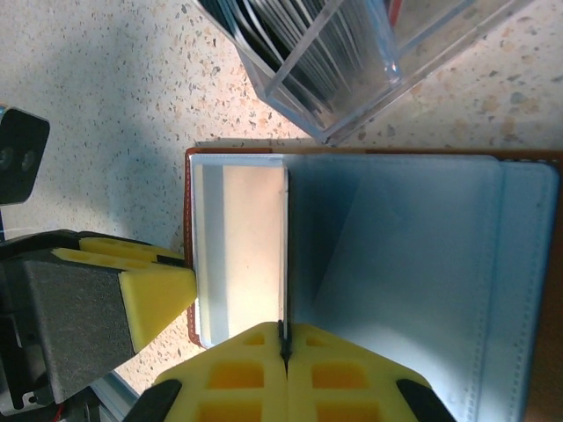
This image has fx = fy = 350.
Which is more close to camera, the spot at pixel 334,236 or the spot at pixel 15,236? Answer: the spot at pixel 334,236
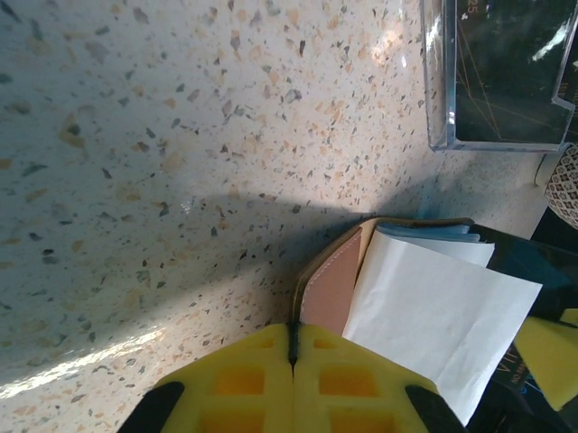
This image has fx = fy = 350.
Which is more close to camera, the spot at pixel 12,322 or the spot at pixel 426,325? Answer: the spot at pixel 12,322
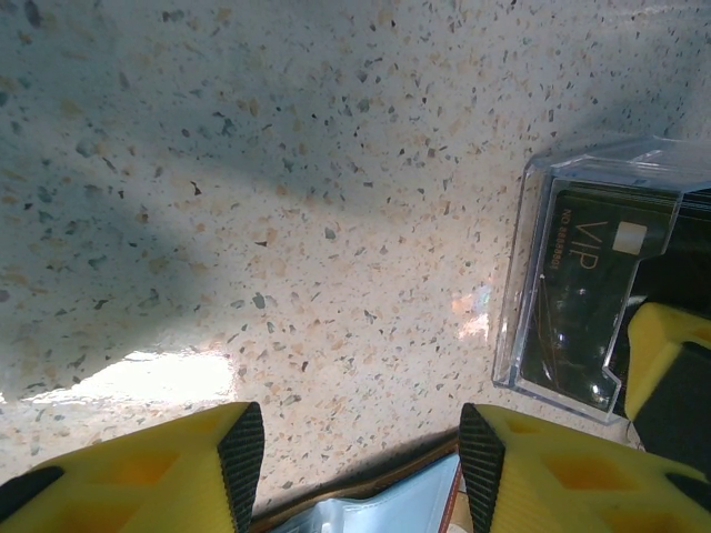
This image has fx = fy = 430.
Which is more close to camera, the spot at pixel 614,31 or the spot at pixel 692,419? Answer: the spot at pixel 692,419
